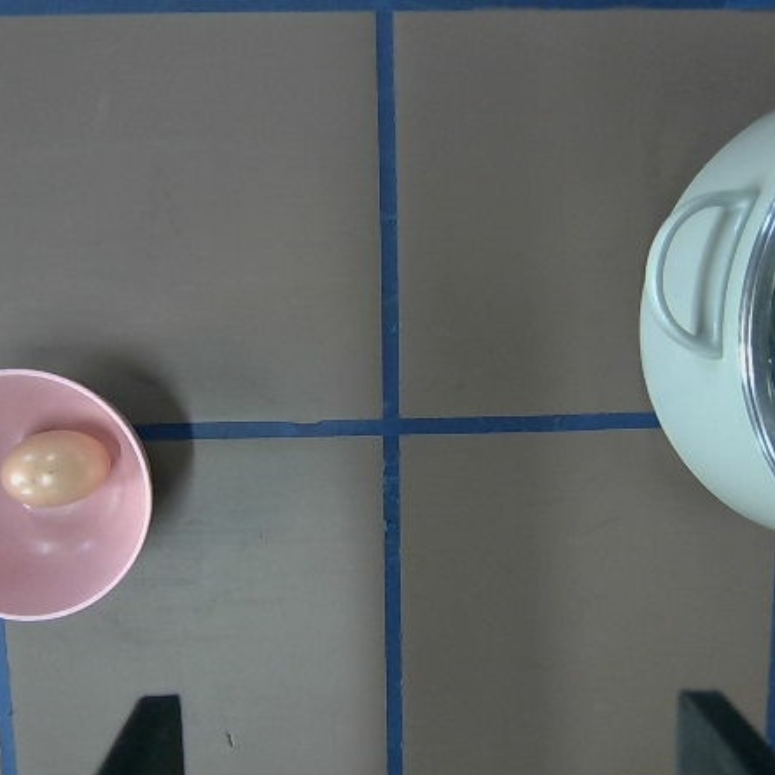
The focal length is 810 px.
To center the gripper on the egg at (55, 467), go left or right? Left, that's it.
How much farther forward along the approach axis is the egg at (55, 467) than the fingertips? Estimated 281 mm.
